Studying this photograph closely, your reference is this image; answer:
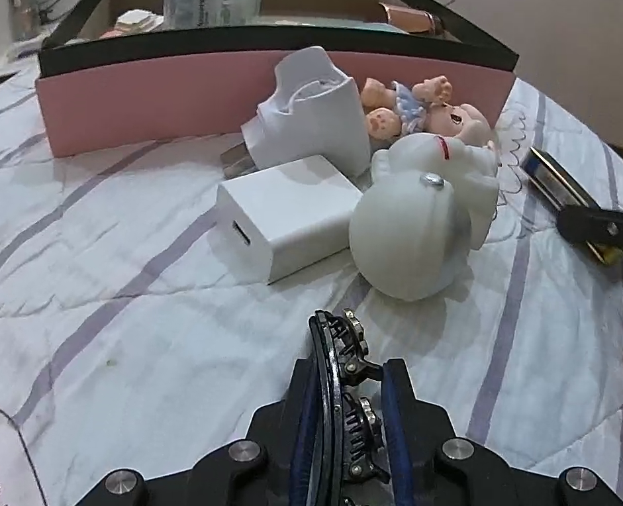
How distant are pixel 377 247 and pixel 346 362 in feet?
0.133

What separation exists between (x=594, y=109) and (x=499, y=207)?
223.0 centimetres

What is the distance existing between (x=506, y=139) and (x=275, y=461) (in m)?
0.255

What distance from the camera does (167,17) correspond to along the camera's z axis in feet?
0.740

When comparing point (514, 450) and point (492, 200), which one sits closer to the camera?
point (514, 450)

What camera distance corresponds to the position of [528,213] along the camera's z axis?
0.199m

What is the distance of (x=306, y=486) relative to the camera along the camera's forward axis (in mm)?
75

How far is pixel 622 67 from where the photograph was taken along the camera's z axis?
1524 mm

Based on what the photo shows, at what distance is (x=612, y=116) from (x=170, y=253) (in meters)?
2.523

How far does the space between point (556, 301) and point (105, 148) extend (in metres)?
0.233

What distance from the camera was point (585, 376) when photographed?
5.23 inches

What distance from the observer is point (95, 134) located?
0.183m

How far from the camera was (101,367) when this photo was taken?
11.4 cm

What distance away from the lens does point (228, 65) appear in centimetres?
18.0

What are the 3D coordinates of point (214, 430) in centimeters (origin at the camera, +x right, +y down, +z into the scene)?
(-2.9, 5.0, 10.7)

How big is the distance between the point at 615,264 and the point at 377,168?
0.148m

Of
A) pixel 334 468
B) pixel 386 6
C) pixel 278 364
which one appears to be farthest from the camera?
pixel 386 6

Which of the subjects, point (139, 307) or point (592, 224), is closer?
point (139, 307)

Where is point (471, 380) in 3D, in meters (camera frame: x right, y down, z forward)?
(0.055, 0.044, 0.129)

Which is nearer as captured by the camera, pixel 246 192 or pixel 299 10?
pixel 246 192

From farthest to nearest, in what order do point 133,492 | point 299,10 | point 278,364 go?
1. point 299,10
2. point 278,364
3. point 133,492

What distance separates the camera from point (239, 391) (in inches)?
4.61

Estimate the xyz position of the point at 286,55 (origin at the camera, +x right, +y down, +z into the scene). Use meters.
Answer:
(-0.014, -0.097, 0.185)
